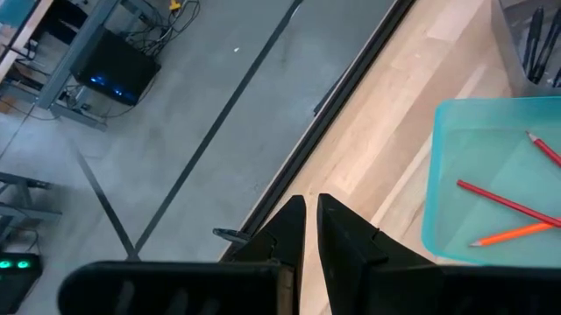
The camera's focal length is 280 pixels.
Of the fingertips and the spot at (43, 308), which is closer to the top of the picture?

The fingertips are nearer the top of the picture than the spot at (43, 308).

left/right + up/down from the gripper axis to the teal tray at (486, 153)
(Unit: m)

Move 0.255 m to the right and 0.062 m down.

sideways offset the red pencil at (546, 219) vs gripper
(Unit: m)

From here, 0.285 m to the right.

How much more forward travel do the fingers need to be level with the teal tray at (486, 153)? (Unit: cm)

Something like 25.4 cm.

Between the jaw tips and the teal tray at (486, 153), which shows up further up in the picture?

The teal tray at (486, 153) is further up in the picture.

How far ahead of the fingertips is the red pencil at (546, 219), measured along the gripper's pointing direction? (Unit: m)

It's 0.179 m.

